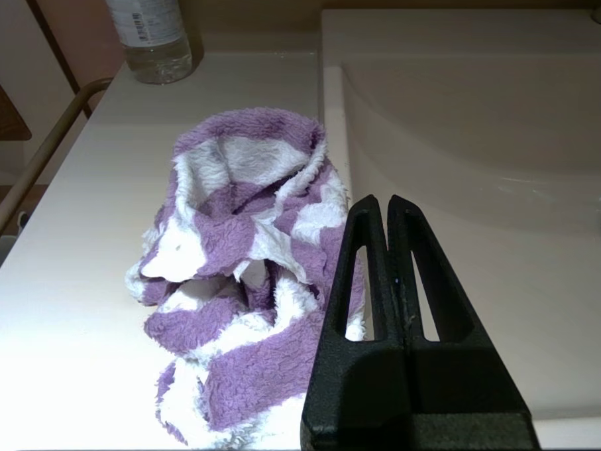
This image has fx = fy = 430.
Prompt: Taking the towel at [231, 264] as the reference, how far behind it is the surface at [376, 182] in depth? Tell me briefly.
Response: Looks like 22.2 cm.

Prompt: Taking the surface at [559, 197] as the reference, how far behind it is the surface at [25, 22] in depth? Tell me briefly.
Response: Looks like 19.8 cm.

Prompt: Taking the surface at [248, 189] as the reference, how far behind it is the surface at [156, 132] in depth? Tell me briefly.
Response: Looks like 19.1 cm.

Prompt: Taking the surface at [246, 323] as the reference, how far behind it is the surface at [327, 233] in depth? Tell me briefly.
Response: Looks like 3.2 cm.

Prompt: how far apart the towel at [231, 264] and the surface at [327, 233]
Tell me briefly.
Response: Around 5.3 cm.

